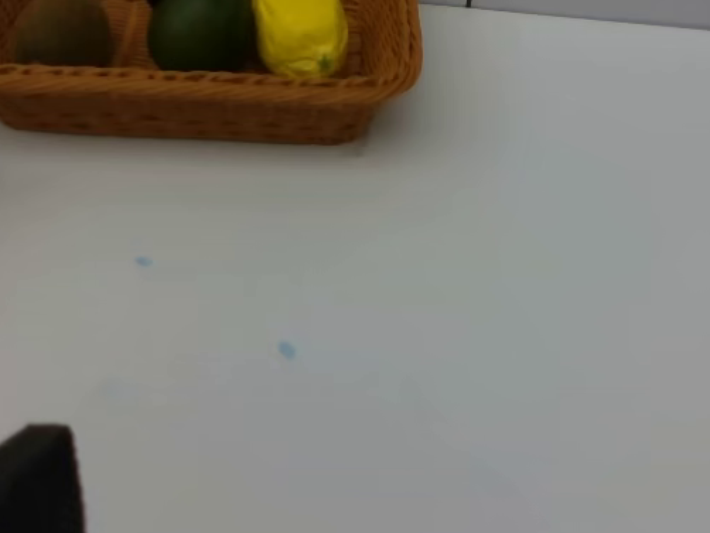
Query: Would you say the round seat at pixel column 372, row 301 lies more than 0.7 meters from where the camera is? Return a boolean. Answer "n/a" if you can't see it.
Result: n/a
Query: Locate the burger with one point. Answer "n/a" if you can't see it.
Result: n/a
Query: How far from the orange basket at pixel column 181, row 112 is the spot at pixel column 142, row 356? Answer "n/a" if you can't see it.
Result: 0.161 meters.
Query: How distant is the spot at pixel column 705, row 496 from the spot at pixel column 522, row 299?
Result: 0.138 meters.
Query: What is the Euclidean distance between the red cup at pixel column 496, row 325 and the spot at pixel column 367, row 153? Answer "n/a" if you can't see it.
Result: n/a
